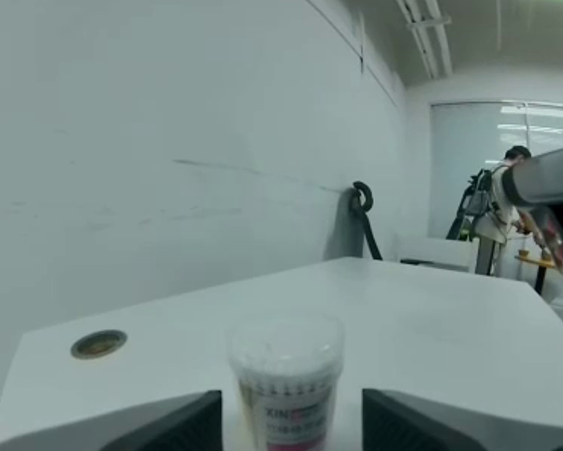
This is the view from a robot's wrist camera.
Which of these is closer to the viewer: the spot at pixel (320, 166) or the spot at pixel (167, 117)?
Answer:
The spot at pixel (167, 117).
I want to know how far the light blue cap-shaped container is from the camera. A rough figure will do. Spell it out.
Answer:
Can't see any light blue cap-shaped container.
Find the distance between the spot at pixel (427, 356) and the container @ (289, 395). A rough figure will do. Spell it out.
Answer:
Eighteen centimetres.
